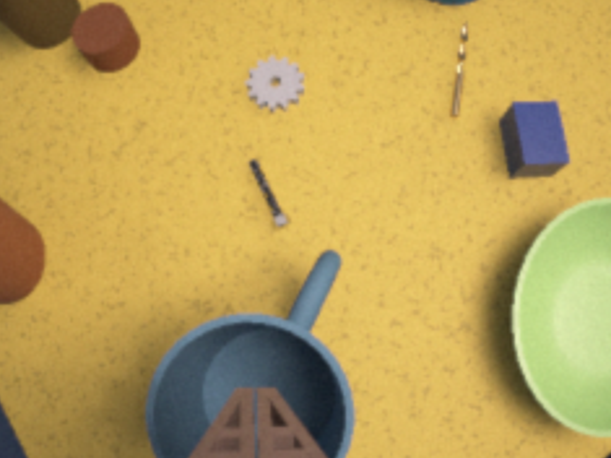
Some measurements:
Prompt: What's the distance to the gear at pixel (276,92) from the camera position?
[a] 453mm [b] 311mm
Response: b

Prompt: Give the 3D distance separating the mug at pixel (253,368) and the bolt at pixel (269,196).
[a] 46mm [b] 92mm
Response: b

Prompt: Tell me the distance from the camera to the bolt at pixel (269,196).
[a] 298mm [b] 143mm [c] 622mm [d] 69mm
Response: a

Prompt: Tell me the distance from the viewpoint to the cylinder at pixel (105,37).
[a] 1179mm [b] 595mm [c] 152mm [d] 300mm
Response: d

